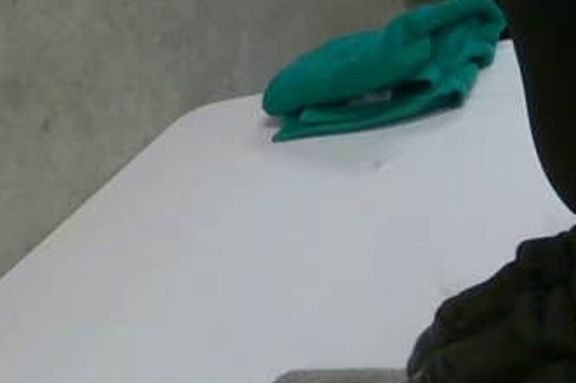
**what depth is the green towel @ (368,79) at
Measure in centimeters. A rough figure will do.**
64 cm

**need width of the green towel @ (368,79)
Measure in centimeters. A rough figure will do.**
9 cm

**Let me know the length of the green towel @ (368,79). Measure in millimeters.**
245 mm

